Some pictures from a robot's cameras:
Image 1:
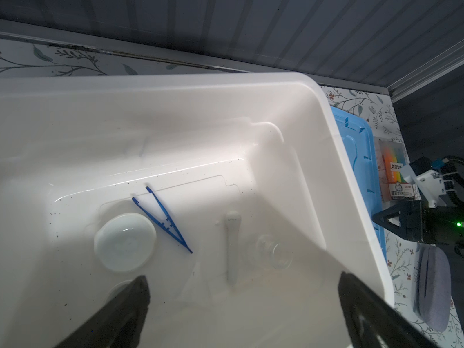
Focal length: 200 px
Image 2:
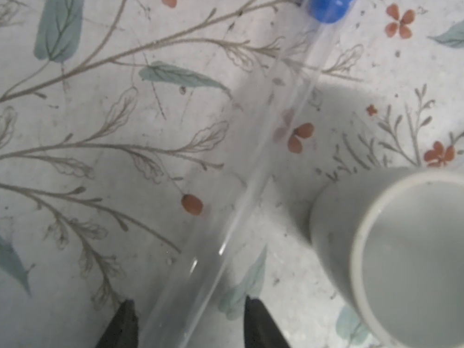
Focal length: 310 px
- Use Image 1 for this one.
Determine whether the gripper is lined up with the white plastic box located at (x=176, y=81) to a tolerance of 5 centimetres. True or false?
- false
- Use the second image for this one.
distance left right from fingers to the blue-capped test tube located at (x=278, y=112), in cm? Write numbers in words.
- right three centimetres
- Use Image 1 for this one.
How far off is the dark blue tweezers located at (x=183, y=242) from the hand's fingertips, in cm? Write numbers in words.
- twenty centimetres
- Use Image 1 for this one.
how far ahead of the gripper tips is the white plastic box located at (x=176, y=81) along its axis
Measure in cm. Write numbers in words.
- ten centimetres
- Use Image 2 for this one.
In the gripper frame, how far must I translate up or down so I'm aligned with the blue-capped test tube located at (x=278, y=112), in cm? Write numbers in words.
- up five centimetres
